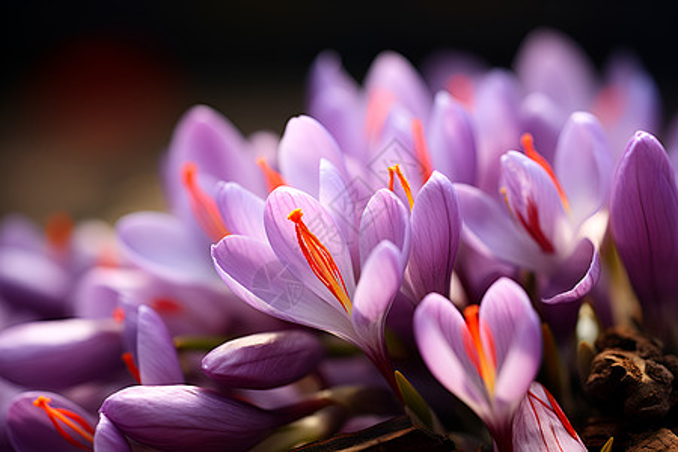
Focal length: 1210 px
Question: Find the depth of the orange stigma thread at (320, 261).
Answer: Approximately 10.0 in.

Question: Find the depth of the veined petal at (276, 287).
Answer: Approximately 10.1 in.

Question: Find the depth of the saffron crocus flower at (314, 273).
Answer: Approximately 10.1 in.

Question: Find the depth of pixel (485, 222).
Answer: Approximately 10.8 in.

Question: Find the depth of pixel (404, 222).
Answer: Approximately 9.6 in.

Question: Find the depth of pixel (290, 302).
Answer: Approximately 10.2 in.

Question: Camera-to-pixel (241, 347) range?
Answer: Depth: 10.2 in.

